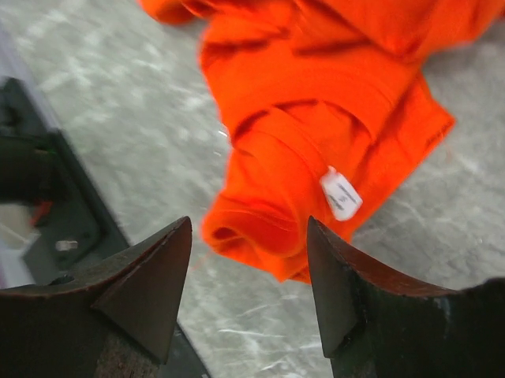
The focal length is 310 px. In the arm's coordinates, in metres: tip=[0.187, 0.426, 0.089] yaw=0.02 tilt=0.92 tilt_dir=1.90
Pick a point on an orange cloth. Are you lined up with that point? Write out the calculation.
Orange cloth: pixel (318, 86)
Spot straight below the gripper: (277, 217)
Offset right in the picture: about 0.026 m
Offset up in the picture: about 0.077 m
Picture right, in the arm's axes = (cos(yaw), sin(yaw)) = (cos(0.02), sin(0.02)) = (1.000, 0.020)
Picture up, in the arm's axes = (-sin(yaw), cos(yaw)) = (-0.020, 1.000)
Move = offset right * picture right + offset up * picture up = 0.026 * (1.000, 0.020) + 0.077 * (-0.020, 1.000) = (0.024, 0.078) m
New position = tip + move = (0.187, 0.426) + (0.024, 0.078) = (0.211, 0.504) m
Length of the move = sqrt(0.024^2 + 0.078^2) = 0.082 m
Lined up (within 0.02 m)? 0.082 >= 0.02, so no
